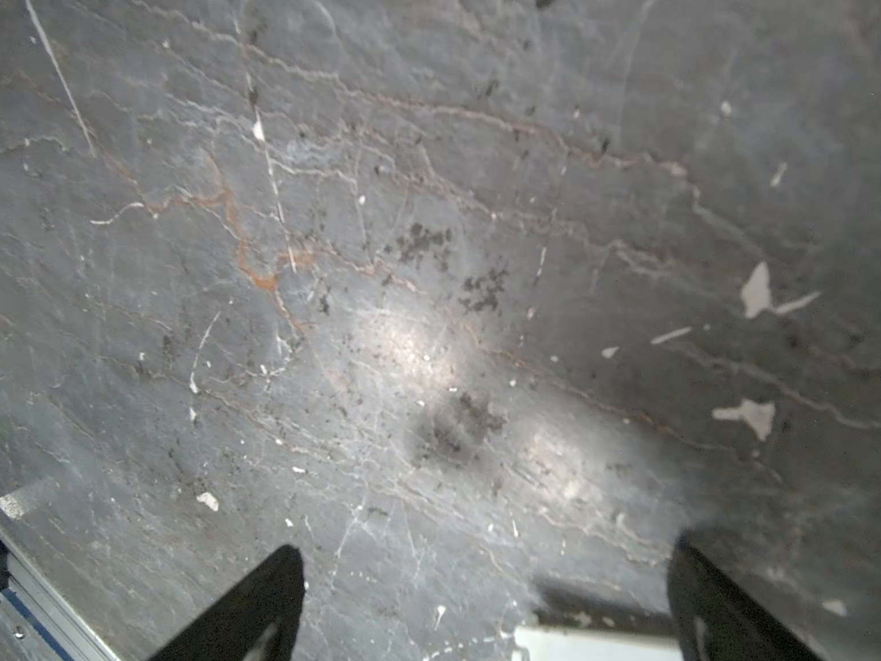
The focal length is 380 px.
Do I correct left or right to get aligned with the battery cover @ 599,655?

right

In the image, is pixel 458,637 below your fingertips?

yes

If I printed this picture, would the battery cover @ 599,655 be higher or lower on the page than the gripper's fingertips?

lower

